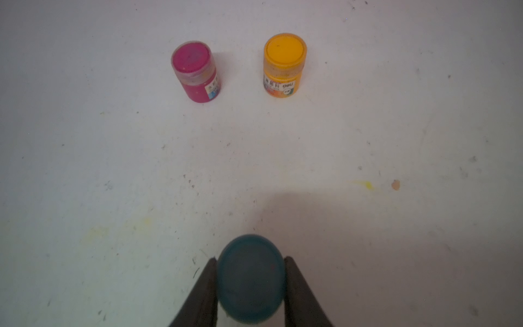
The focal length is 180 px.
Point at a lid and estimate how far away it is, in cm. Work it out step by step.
Pixel: (251, 266)
Endpoints: (217, 278), (285, 278)
Apparent size = 285 - 217 = 68 px
Actual size ≈ 3.0 cm
Depth = focal length · actual size / apparent size = 180 · 3.0 / 68 = 7.9 cm
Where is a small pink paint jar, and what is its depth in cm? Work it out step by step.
Pixel: (191, 59)
Endpoints: (179, 79), (214, 64)
Apparent size = √((214 - 179)² + (79 - 64)²) = 38 px
Actual size ≈ 3.0 cm
Depth = focal length · actual size / apparent size = 180 · 3.0 / 38 = 14.2 cm
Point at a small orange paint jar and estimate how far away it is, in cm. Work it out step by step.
Pixel: (286, 47)
Endpoints: (263, 64), (303, 66)
Apparent size = √((303 - 263)² + (66 - 64)²) = 40 px
Actual size ≈ 3.0 cm
Depth = focal length · actual size / apparent size = 180 · 3.0 / 40 = 13.5 cm
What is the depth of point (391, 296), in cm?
11.2
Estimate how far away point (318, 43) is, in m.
0.183
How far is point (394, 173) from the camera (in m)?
0.137
